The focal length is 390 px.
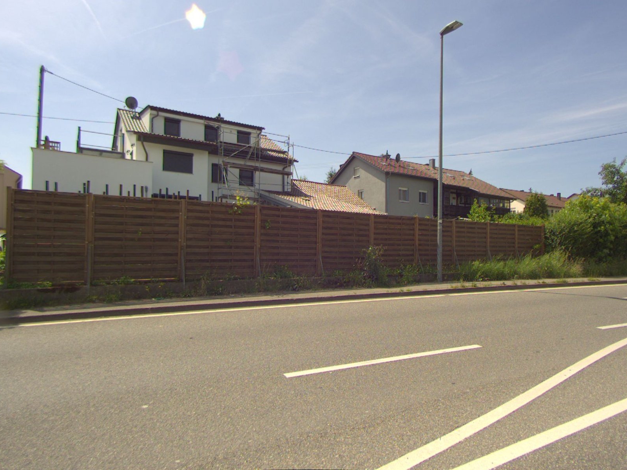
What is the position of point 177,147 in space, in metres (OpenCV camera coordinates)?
(-7.97, -4.96, 22.61)

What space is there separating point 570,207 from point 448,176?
25215 millimetres

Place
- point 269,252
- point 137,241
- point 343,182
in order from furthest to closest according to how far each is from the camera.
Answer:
1. point 343,182
2. point 269,252
3. point 137,241

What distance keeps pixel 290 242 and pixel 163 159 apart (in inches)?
591

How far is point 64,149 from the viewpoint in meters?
17.4

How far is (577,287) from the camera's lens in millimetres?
11978

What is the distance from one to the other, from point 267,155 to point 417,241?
16.9 meters

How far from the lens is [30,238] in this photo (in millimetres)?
7522

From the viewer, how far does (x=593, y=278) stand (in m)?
14.0

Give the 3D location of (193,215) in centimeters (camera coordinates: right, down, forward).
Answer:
(-284, -45, 911)

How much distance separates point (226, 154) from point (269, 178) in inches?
138

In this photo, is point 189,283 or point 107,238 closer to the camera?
point 107,238

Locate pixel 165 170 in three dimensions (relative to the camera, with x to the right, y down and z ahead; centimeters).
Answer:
(-852, -357, 2223)

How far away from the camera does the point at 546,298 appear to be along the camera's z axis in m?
9.69

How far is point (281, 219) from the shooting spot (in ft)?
33.9

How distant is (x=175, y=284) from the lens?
28.5 feet

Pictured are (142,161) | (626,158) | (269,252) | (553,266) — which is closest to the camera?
(269,252)

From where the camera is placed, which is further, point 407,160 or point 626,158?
point 407,160

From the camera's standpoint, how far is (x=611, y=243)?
57.7ft

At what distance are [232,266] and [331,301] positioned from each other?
2702 millimetres

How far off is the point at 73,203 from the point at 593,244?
65.2 ft

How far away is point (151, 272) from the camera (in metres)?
8.64
